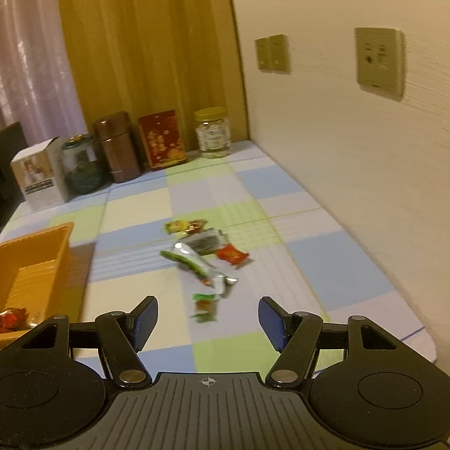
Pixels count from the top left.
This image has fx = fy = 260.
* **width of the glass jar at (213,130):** 9.5 centimetres.
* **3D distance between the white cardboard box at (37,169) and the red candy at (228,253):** 59.8 centimetres.
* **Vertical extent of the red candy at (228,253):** 1.5 centimetres.
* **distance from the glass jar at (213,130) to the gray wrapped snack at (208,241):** 40.5 centimetres.
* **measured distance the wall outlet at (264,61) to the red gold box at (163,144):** 36.0 centimetres.
